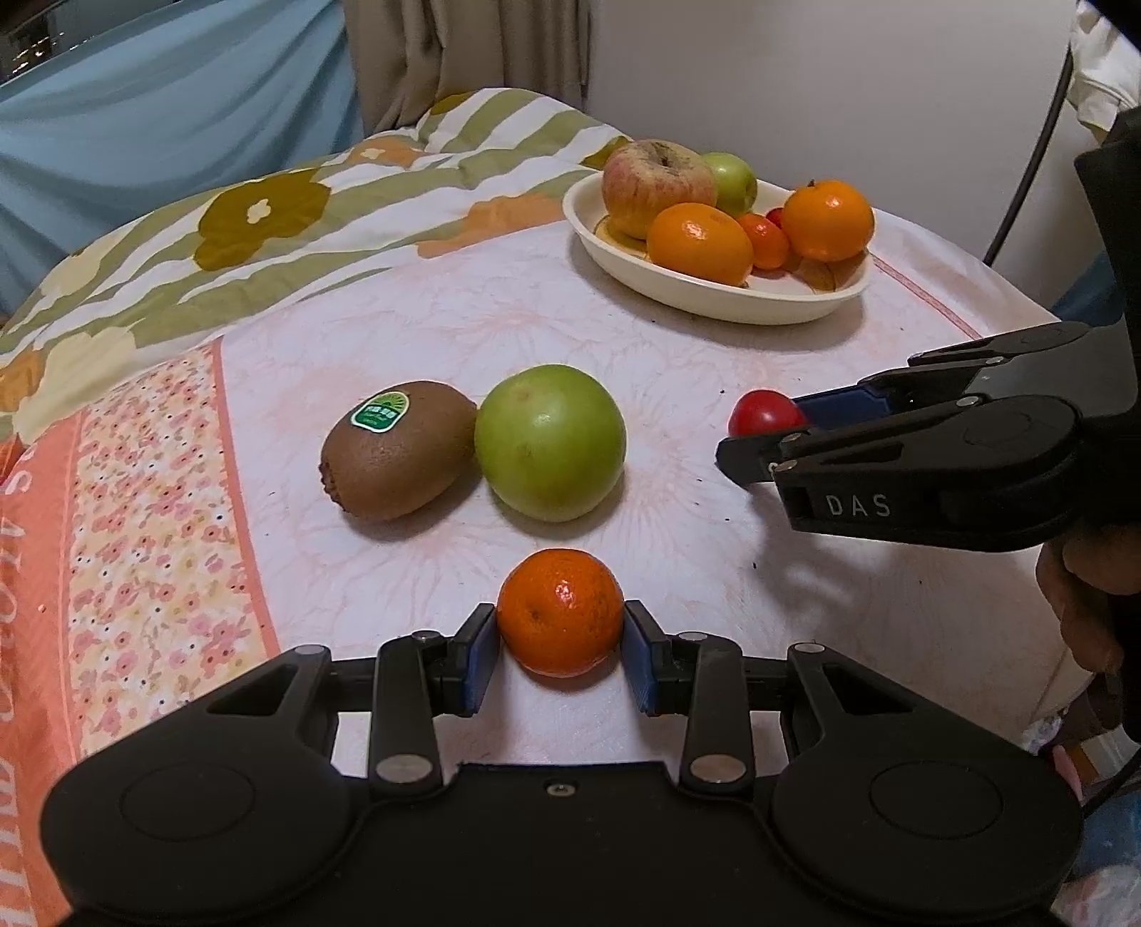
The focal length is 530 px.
the pale green small apple near 548,429, width
(in cm) Round it. Say it as you would aloud. five centimetres
quick check: the bowl or the pale green small apple near 548,429 closer to cam? the pale green small apple
